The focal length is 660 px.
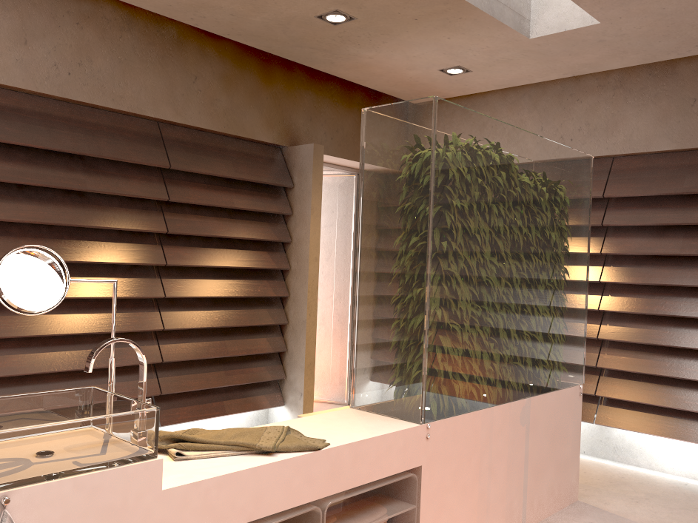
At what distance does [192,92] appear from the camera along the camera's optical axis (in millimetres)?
4010

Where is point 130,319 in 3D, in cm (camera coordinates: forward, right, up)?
(369, -123, -33)

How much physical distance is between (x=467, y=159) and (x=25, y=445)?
72.3 inches

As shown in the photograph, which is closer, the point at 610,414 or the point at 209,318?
the point at 209,318

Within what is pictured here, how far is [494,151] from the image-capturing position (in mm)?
2714

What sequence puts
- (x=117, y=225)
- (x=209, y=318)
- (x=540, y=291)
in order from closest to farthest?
(x=540, y=291) → (x=117, y=225) → (x=209, y=318)

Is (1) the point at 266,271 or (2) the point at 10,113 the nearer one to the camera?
(2) the point at 10,113

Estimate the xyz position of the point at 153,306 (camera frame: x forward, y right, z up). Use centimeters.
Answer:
(384, -115, -27)

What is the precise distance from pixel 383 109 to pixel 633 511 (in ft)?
7.82

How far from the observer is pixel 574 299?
333 centimetres

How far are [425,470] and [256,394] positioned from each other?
7.19 feet

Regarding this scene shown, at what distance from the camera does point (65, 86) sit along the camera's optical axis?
3433 millimetres

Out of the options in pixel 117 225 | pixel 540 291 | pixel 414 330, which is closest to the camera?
pixel 414 330

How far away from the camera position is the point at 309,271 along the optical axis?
14.5ft

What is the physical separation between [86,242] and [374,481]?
213 centimetres

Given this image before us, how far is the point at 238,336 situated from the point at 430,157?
2324 mm

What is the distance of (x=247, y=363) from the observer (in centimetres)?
436

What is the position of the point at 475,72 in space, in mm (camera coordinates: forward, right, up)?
(4376, 839, 1256)

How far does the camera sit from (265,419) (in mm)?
4635

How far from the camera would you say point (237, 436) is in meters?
1.99

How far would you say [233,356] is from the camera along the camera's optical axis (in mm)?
4208

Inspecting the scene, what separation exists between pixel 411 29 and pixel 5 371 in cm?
276

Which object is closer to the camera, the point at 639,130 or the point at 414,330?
the point at 414,330
